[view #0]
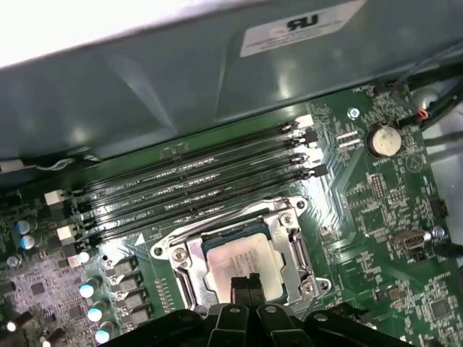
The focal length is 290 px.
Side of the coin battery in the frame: right.
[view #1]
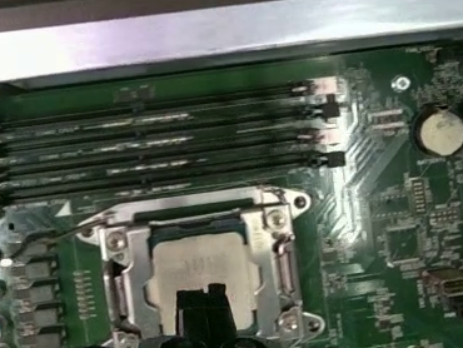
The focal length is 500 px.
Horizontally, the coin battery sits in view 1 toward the right.
